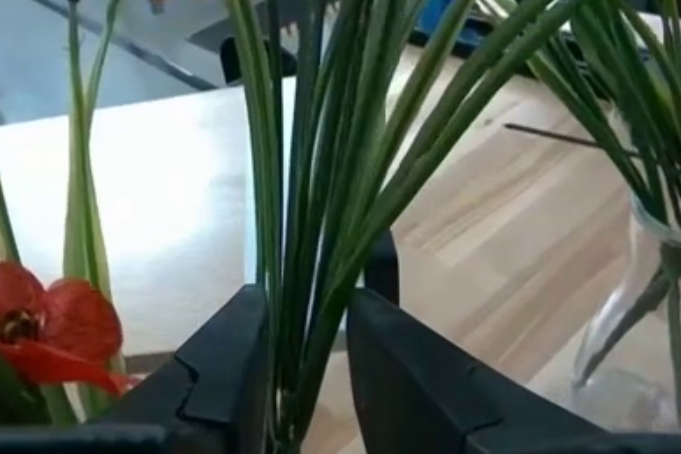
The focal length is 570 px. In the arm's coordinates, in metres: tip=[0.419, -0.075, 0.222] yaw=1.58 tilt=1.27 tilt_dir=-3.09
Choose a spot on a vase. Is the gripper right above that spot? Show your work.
Vase: at (643, 373)
Where the gripper would land: (315, 316)
Error right in the image: about 0.175 m
Error up in the image: about 0.120 m (measured in the arm's xy plane; from this camera angle, the point appears below the landing spot)
Image right, in the arm's axes = (cos(yaw), sin(yaw)) = (cos(1.58), sin(1.58)) = (-0.009, 1.000)
Image up, in the arm's axes = (-sin(yaw), cos(yaw)) = (-1.000, -0.009)
Move = error right * image right + error up * image up = 0.175 * (-0.009, 1.000) + 0.120 * (-1.000, -0.009) = (-0.122, 0.174) m
New position = tip + move = (0.419, -0.075) + (-0.122, 0.174) = (0.297, 0.099) m
Length of the move = sqrt((-0.122)^2 + 0.174^2) = 0.213 m
Lined up (within 0.02 m)? 0.213 >= 0.02, so no
